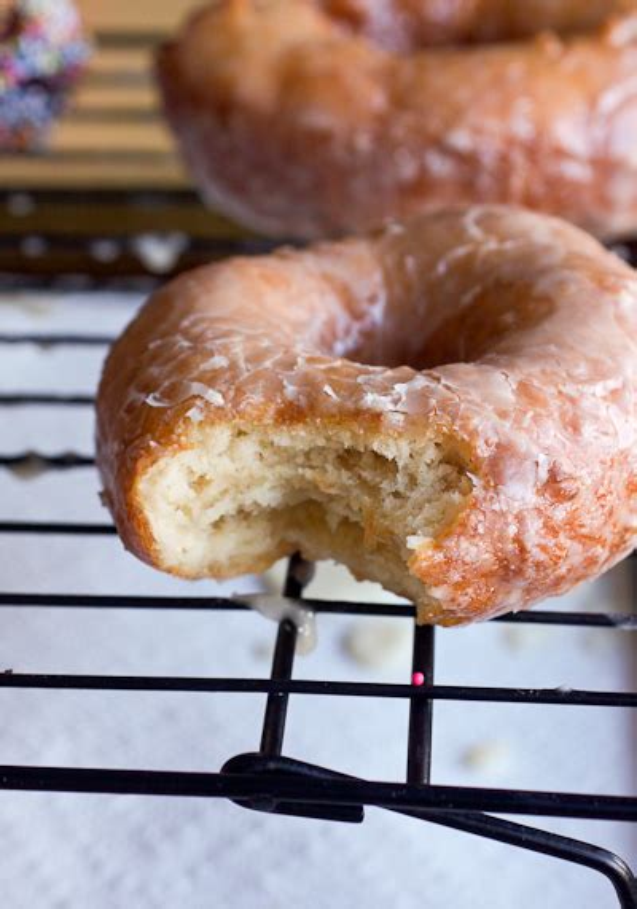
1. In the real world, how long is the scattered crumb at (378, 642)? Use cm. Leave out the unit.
1.2
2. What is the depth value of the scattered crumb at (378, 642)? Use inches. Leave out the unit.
14.4
